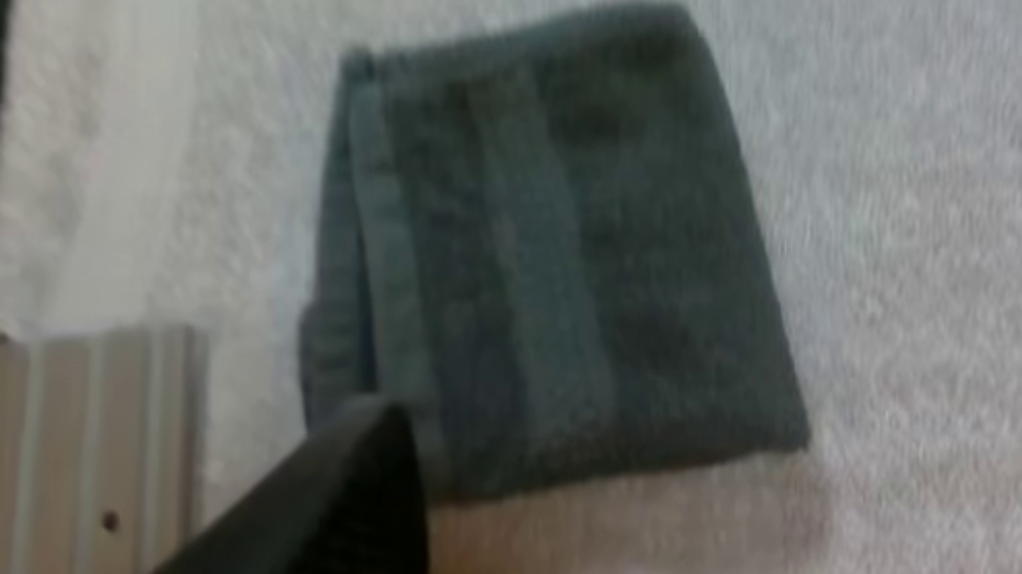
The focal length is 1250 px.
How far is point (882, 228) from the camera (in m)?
0.409
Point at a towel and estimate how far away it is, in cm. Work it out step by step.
Pixel: (546, 275)
Edge pixels: (494, 38), (568, 480)
Span in the image = sqrt((568 - 494)**2 + (480 - 38)**2) = 448 px
Physical span ~ 14.1 cm
Distance from the camera = focal length * physical span / span in the image = 1250 * 14.1 / 448 = 39.3 cm
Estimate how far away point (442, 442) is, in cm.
36.5
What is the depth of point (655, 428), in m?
0.365
